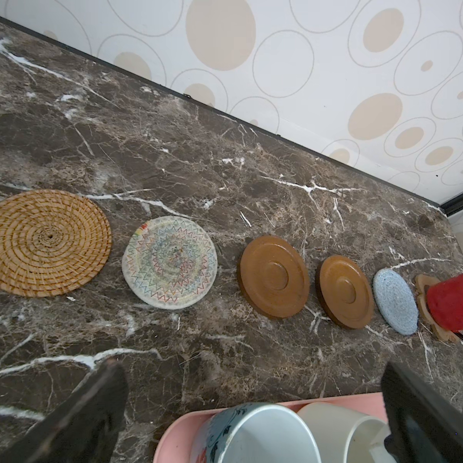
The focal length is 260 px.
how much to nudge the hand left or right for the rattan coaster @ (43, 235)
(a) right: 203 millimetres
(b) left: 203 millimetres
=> b
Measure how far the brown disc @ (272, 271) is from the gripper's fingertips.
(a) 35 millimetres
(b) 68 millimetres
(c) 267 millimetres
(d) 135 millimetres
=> c
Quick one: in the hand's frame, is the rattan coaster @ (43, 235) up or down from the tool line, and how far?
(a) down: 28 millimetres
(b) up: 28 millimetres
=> a
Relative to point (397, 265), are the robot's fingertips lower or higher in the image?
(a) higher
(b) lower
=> b
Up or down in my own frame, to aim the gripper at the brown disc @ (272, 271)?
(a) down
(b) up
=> a
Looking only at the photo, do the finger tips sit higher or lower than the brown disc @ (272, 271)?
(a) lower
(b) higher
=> a
